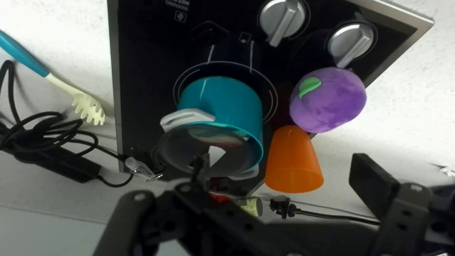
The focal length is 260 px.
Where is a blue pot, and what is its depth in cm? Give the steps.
Location: (220, 95)
Endpoints: (187, 86), (261, 133)
Size in pixels = √((261 − 187)² + (133 − 86)²) = 88 px
Actual size ≈ 10.4 cm
Depth = focal length × actual size ÷ size in pixels = 260 × 10.4 ÷ 88 = 30.7 cm
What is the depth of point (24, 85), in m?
0.374
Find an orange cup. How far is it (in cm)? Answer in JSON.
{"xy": [291, 164], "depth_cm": 32.8}
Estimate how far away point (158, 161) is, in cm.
51.8
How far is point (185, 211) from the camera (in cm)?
10.8
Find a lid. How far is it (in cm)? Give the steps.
Location: (192, 139)
Endpoints: (159, 141), (254, 159)
Size in pixels = √((254 − 159)² + (159 − 141)²) = 97 px
Actual size ≈ 11.1 cm
Depth = focal length × actual size ÷ size in pixels = 260 × 11.1 ÷ 97 = 29.8 cm
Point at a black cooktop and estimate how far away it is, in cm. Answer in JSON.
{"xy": [174, 35], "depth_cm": 27.7}
